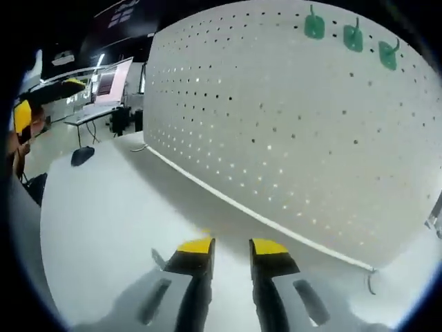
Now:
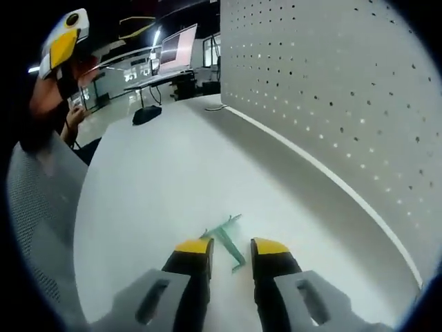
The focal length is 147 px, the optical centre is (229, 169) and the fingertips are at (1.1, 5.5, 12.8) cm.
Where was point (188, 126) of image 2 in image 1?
[116, 170]
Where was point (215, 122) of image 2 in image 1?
[137, 164]
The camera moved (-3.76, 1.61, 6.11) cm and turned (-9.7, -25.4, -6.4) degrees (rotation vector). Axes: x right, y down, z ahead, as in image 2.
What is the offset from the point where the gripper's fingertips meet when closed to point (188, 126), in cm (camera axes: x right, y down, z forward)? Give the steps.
Same point in image 1: (116, 170)
Lens distortion: significant, but it mostly cancels in the depth
With the camera's turn undone = (116, 170) rotated by (9.7, 25.4, 6.4) degrees = (198, 140)
Parallax in y = 140 - 126 = 14 px
Pixels from centre = 140 - 169 = -29 px
Depth = (focal length * move down - pixels from centre * move ahead) / parallax = (147 * 1.61 - (-29) * 6.11) / 14 = (236.67 - (-177.19)) / 14 = 413.86 / 14 = 29.6 cm
Right of the camera ≈ -8.7 cm
Down from the camera ≈ -9.1 cm
Offset = (right, down, depth) - fingertips = (-8.7, -9.1, 29.6) - (1.1, 5.5, 12.8) = (-9.8, -14.6, 16.8) cm
Between the fingers? no
